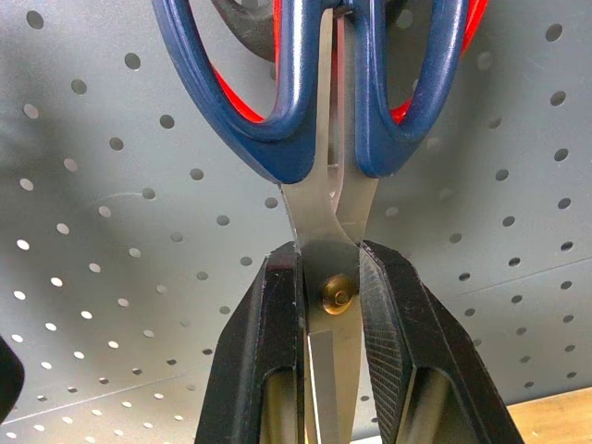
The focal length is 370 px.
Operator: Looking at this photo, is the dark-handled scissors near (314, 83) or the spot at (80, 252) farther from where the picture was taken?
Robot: The spot at (80, 252).
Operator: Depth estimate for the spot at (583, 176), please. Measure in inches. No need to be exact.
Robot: 6in.
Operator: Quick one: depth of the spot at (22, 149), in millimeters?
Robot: 147mm.
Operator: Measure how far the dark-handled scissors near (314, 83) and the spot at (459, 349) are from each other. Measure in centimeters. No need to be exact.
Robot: 6cm.
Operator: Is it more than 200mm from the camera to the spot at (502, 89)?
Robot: No.
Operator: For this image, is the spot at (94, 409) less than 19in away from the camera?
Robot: Yes.
